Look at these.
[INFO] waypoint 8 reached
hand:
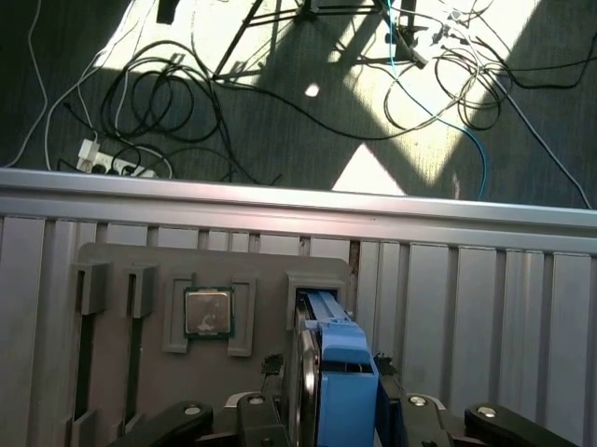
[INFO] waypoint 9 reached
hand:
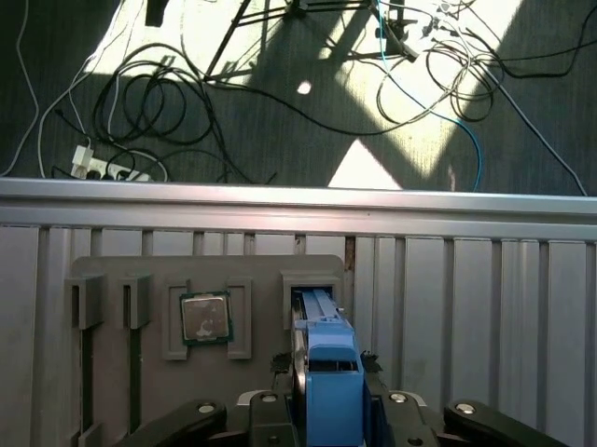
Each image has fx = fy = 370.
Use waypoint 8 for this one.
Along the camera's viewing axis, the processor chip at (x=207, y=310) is 268 mm out.
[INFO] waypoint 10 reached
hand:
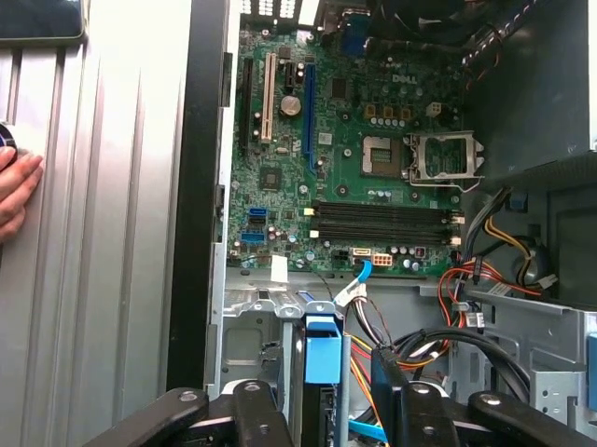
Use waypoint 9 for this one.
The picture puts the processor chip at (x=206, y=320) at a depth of 267 mm.
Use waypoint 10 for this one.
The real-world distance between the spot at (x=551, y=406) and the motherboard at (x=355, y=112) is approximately 295 mm.
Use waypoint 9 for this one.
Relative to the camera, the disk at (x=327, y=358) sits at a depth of 138 mm.
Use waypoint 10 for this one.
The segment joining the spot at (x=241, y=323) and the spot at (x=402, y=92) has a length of 288 mm.
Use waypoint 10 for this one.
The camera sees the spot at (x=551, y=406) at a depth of 229 mm.
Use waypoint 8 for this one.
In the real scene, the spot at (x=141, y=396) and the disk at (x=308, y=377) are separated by 204 mm, point to point.
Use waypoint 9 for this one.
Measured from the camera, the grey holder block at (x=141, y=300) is 261 mm away.
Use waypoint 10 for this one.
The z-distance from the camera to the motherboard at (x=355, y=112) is 381 mm.
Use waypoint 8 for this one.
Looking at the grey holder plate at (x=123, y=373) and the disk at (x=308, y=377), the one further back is the grey holder plate.
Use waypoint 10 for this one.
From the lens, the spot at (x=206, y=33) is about 206 mm away.
